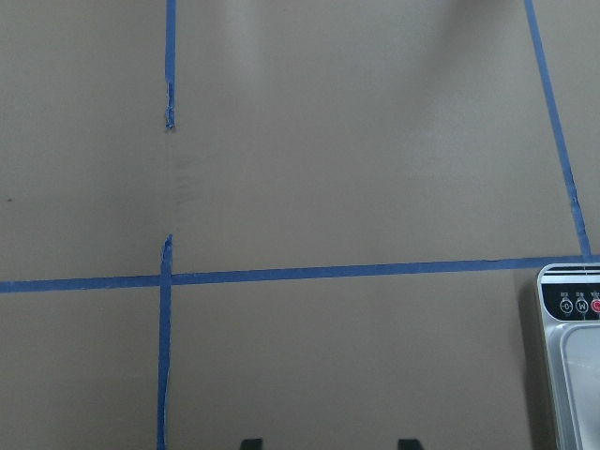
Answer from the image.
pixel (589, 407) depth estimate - 35.4cm.
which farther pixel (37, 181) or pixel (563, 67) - Pixel (563, 67).
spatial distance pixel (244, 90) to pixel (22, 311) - 28.9cm.
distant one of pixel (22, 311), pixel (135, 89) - Pixel (135, 89).
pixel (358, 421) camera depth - 37.3cm.
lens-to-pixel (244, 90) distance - 44.4cm.
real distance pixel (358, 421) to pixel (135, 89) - 37.8cm.
